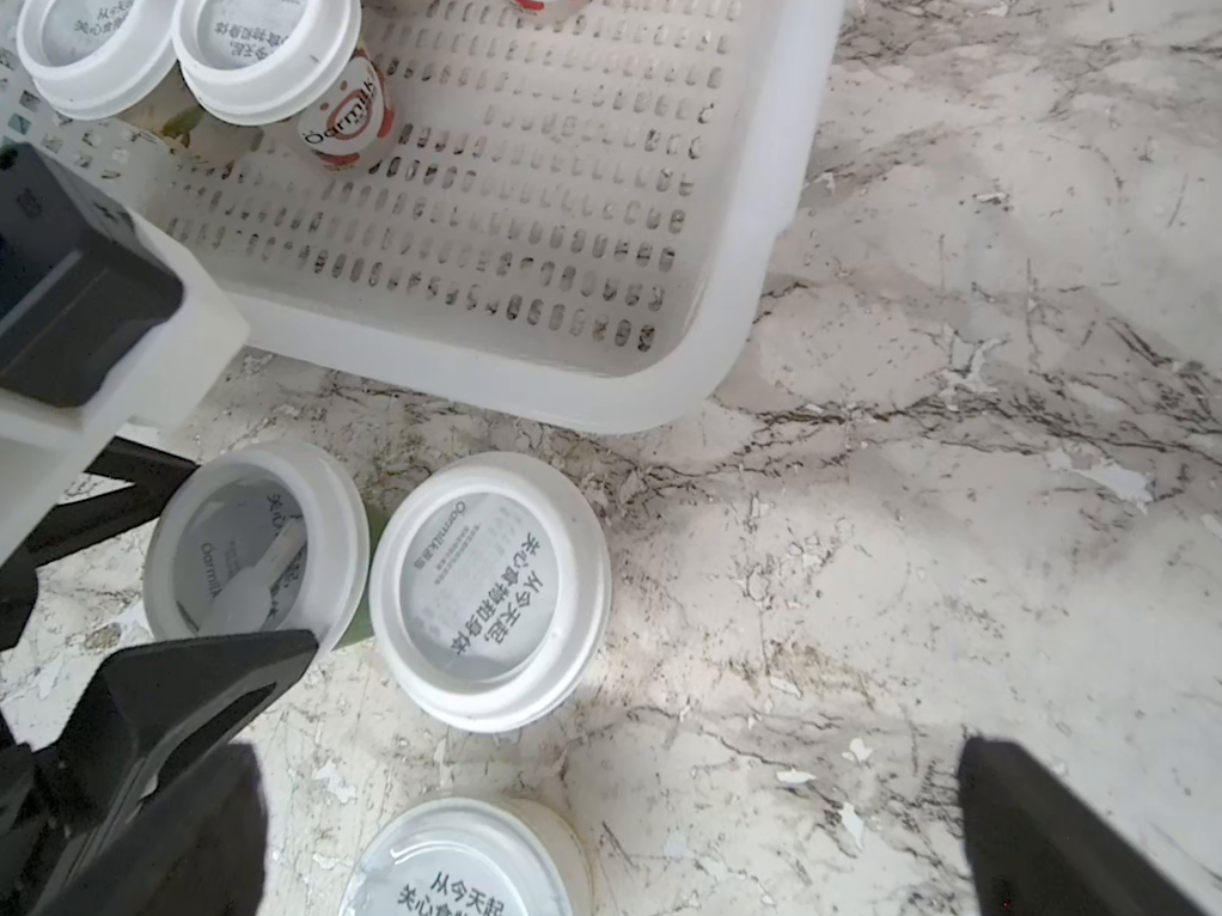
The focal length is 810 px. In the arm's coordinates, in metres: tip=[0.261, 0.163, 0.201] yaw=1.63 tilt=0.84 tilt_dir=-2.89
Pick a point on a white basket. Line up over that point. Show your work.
White basket: pixel (533, 273)
Going straight down, the gripper lands at: (715, 707)
Gap right in the picture: about -0.068 m
Gap up in the picture: about 0.155 m
Picture right, in the arm's axes = (cos(yaw), sin(yaw)) = (cos(1.63), sin(1.63)) = (-0.059, 0.998)
Picture up, in the arm's axes = (-sin(yaw), cos(yaw)) = (-0.998, -0.059)
Move = gap right * picture right + gap up * picture up = -0.068 * (-0.059, 0.998) + 0.155 * (-0.998, -0.059) = (-0.151, -0.077) m
Target = tip + move = (0.261, 0.163) + (-0.151, -0.077) = (0.110, 0.086) m
Length of the move = sqrt((-0.151)^2 + (-0.077)^2) = 0.169 m
Lined up before moving (within 0.02 m)? 0.169 >= 0.02, so no
